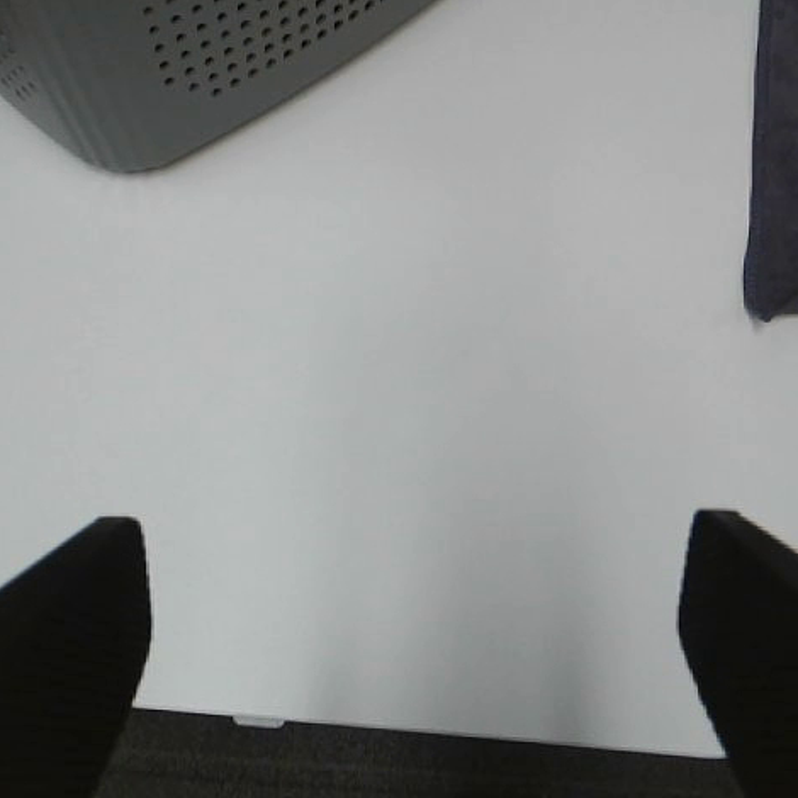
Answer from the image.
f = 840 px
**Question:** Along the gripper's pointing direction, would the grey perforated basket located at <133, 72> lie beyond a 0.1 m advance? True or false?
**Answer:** True.

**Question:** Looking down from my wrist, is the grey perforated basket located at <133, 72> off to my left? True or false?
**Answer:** True.

